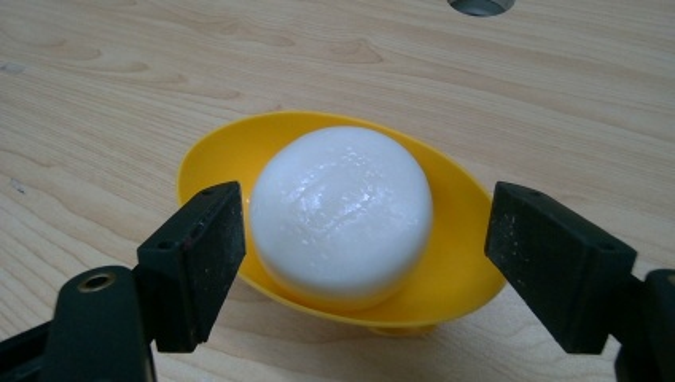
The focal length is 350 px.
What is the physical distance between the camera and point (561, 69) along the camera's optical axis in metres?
0.222

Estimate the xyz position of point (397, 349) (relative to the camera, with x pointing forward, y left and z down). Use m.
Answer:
(0.150, -0.026, 0.069)

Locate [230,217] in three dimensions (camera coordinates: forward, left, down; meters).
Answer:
(0.086, 0.027, 0.007)

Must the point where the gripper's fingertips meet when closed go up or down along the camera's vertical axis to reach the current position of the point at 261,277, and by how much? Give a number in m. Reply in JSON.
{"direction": "down", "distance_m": 0.022}

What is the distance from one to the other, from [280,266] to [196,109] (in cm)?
16.5

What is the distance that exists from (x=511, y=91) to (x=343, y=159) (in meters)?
0.150

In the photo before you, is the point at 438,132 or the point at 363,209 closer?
the point at 363,209

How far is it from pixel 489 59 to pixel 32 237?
30.1 centimetres

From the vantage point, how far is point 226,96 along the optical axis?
0.778 ft

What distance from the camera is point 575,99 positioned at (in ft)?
0.684

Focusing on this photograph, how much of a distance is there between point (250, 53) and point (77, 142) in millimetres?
133

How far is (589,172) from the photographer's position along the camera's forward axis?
184 millimetres

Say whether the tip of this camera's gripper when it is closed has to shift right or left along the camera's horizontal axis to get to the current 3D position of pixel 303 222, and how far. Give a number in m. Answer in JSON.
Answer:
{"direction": "left", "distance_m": 0.020}

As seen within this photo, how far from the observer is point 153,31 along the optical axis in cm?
28.1

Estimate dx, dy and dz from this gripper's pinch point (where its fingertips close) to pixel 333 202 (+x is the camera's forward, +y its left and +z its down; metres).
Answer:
(0.004, 0.010, -0.002)

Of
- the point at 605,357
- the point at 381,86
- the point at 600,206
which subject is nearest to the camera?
the point at 605,357

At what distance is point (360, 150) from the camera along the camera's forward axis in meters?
0.127

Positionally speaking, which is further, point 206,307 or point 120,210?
point 120,210

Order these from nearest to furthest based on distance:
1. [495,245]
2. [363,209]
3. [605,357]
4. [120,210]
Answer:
[495,245] < [363,209] < [605,357] < [120,210]

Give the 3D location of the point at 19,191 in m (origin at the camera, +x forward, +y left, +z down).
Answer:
(0.214, 0.197, 0.001)

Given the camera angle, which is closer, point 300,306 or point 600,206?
point 300,306

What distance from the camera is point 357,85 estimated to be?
231 millimetres

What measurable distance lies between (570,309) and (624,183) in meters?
0.153

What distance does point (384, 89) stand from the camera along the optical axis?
226 millimetres

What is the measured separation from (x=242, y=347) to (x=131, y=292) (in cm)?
11.1

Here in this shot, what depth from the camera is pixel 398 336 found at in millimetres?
153

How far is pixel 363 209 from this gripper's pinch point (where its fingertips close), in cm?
0.2
